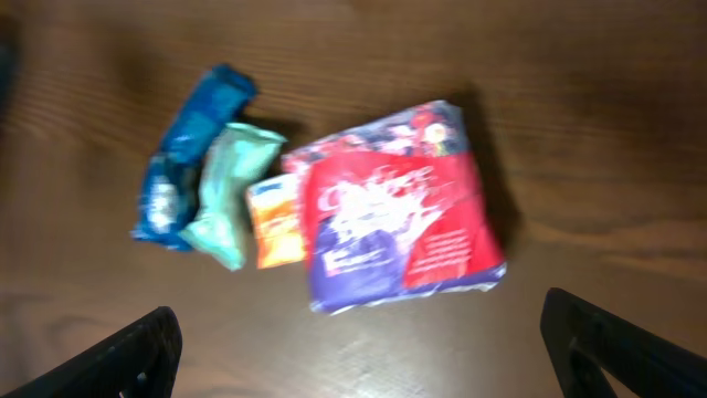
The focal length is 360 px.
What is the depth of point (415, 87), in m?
0.296
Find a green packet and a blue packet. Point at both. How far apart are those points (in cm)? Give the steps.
Green packet: at (244, 149), depth ≈ 28.9 cm
Blue packet: at (224, 92), depth ≈ 32.9 cm
Gap in the image plane ≈ 6.6 cm
Depth gap = 32.9 − 28.9 = 4.0 cm
Distance = √(gap in the image plane² + depth gap²) = √(6.6² + 4.0²) = 7.7 cm
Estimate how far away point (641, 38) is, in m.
0.246
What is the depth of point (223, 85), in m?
0.331
